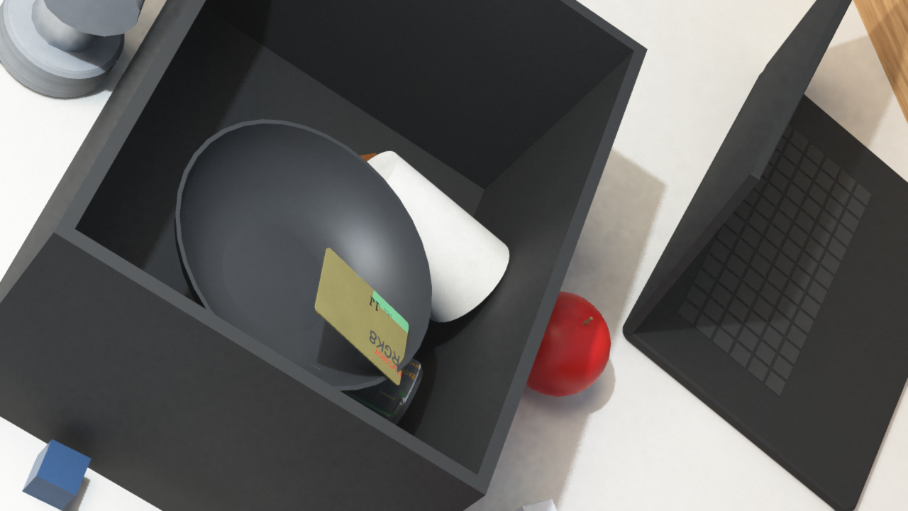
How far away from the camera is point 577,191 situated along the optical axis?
1384mm

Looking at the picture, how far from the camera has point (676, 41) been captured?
5.967ft

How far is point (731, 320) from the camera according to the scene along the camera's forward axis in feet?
5.515

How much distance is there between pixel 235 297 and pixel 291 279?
1.97 inches

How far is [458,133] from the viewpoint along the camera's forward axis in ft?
5.195

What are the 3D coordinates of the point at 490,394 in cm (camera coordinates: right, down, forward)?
(2.3, 8.9, 129.6)

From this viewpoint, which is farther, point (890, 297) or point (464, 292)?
point (890, 297)

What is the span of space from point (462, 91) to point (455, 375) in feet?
0.844

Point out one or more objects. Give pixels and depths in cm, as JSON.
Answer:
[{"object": "card", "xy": [362, 316], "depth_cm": 129.6}, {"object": "laptop", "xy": [789, 280], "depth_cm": 173.7}]

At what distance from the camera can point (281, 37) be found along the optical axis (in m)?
1.565

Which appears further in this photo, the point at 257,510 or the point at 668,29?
the point at 668,29

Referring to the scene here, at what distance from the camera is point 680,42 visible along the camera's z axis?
5.973 ft

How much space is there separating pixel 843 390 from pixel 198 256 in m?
0.650

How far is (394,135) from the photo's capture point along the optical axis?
1.603m

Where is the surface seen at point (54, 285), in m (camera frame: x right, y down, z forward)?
(-0.235, 0.018, 1.197)

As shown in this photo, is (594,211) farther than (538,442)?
Yes

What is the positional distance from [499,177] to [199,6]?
1.273 ft

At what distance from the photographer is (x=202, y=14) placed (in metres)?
1.562
